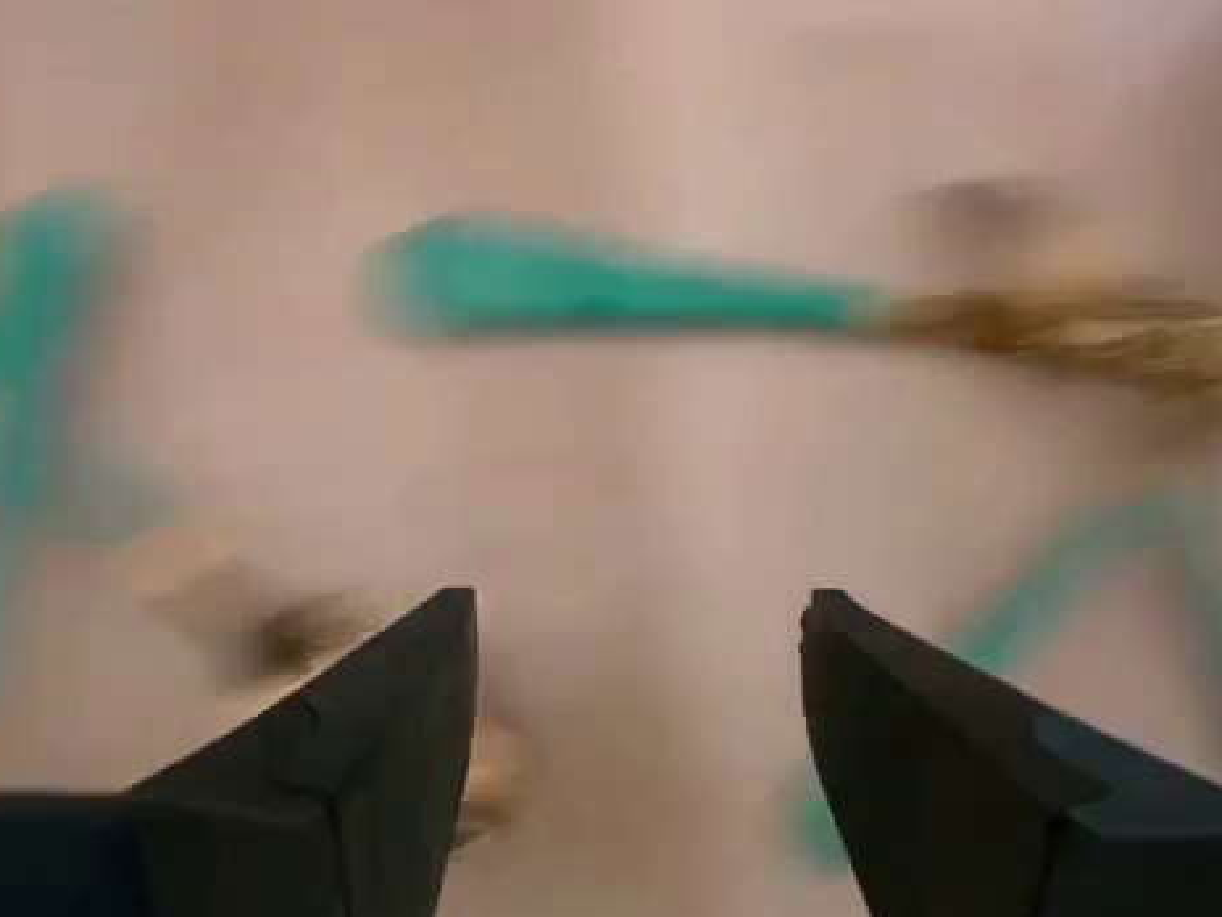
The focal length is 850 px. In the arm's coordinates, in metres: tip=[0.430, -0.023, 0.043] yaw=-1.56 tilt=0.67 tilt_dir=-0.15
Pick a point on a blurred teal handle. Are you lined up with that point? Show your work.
Blurred teal handle: at (607, 277)
Spot straight below the gripper: (587, 654)
Gap right in the image: about 0.004 m
Gap up in the image: about 0.071 m
Image right, in the arm's axes = (cos(yaw), sin(yaw)) = (cos(-1.56), sin(-1.56)) = (0.011, -1.000)
Image up, in the arm's axes = (-sin(yaw), cos(yaw)) = (1.000, 0.011)
Move = gap right * image right + gap up * image up = 0.004 * (0.011, -1.000) + 0.071 * (1.000, 0.011) = (0.071, -0.003) m
Target = tip + move = (0.430, -0.023) + (0.071, -0.003) = (0.501, -0.026) m
Length of the move = sqrt(0.071^2 + (-0.003)^2) = 0.071 m
Lined up (within 0.02 m)? 0.071 >= 0.02, so no
